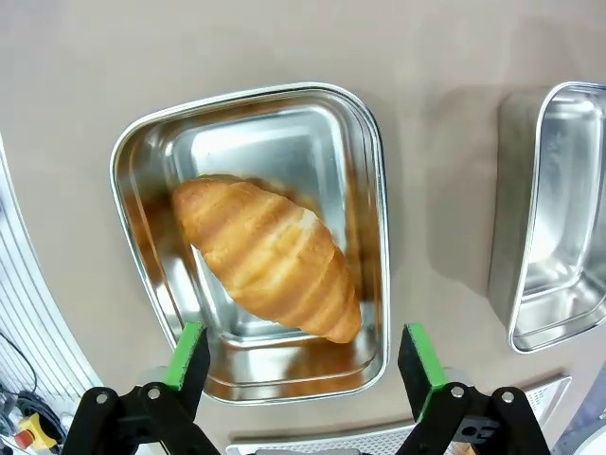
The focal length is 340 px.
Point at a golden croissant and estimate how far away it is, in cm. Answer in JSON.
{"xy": [276, 260], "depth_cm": 17.7}
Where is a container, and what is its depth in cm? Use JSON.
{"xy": [304, 139], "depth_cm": 19.4}
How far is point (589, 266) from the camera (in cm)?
22.4
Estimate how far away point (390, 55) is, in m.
0.178
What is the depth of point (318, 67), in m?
0.181
